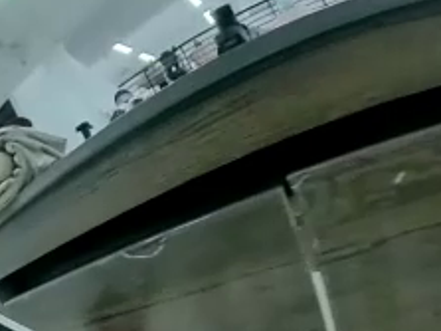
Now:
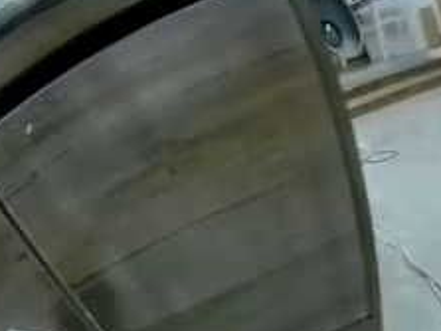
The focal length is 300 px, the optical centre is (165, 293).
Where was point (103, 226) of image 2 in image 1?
[434, 327]
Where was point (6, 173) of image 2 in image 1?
[341, 228]
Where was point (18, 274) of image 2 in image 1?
out of view
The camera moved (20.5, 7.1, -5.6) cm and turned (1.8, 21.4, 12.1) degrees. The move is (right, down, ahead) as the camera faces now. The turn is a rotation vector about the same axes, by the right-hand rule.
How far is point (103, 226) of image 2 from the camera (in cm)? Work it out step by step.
Same point in image 1: (434, 327)
Lens distortion: too large to triangulate
Depth by eye ≈ 32.5 cm
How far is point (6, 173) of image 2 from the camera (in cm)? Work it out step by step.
Same point in image 1: (341, 228)
Lens distortion: too large to triangulate
Depth by eye ≈ 28.8 cm
